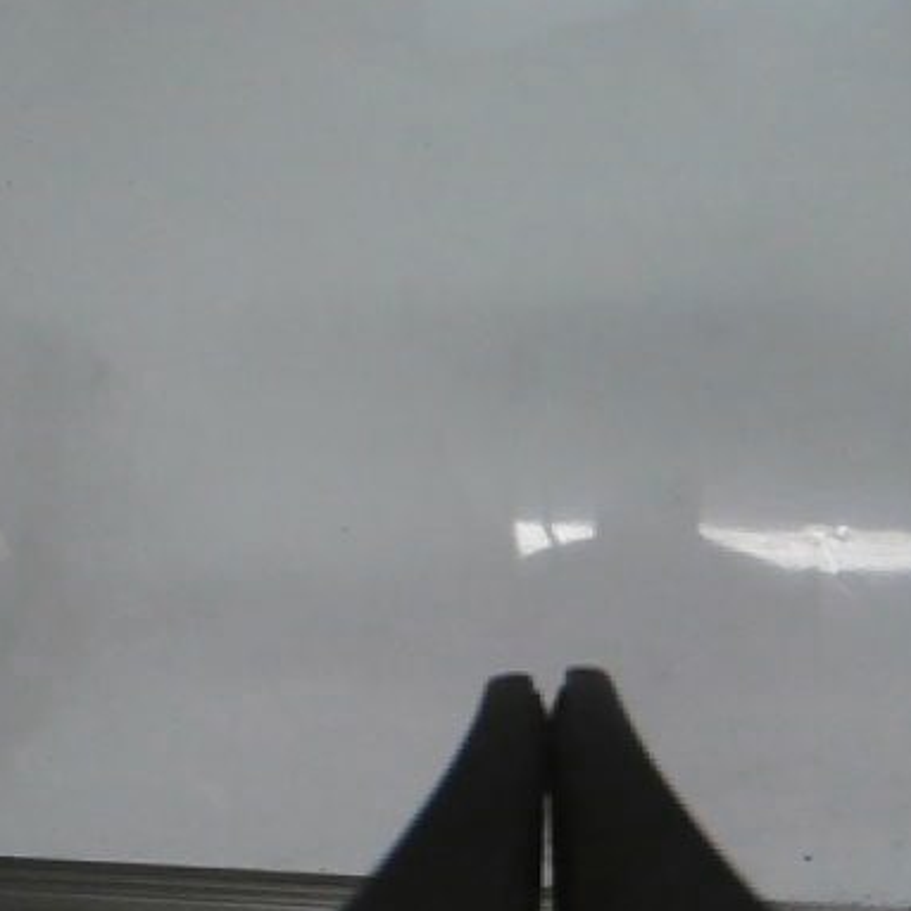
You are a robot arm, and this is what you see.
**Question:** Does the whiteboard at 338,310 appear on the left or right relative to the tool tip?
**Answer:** left

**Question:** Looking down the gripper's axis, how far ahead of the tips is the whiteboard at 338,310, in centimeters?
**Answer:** 20.4

